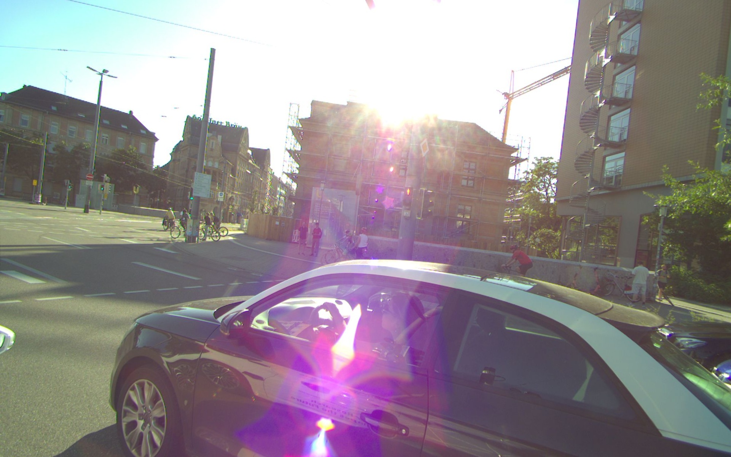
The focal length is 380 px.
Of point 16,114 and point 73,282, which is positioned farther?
point 16,114

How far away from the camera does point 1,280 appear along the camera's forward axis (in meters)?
6.83

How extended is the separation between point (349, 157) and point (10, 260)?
28365mm

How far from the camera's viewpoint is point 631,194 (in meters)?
31.2

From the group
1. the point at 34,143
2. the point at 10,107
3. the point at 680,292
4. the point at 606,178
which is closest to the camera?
the point at 680,292

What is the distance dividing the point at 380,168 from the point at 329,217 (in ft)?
33.8

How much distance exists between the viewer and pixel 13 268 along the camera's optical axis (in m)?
8.05

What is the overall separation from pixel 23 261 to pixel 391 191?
28.2 meters

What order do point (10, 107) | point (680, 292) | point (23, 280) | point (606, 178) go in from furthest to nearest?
1. point (10, 107)
2. point (606, 178)
3. point (680, 292)
4. point (23, 280)

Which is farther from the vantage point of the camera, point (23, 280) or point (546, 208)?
point (546, 208)

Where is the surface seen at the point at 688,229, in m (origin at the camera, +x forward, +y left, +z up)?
(22.95, -19.60, 0.57)

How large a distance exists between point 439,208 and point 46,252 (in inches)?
1172

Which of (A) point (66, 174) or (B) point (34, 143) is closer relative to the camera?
(B) point (34, 143)

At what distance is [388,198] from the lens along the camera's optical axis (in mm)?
34590

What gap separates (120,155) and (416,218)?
74.3 metres

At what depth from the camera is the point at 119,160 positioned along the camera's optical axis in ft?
222

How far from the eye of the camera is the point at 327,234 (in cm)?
2645

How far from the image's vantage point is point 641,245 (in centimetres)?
2982

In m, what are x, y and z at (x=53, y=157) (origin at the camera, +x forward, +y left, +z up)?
(61.72, 51.52, 12.91)

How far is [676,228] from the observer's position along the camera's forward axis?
77.9ft

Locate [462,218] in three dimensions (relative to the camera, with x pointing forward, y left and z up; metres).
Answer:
(34.64, -8.81, 1.76)

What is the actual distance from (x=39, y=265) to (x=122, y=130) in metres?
82.1

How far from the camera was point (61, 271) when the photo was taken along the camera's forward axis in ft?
27.6
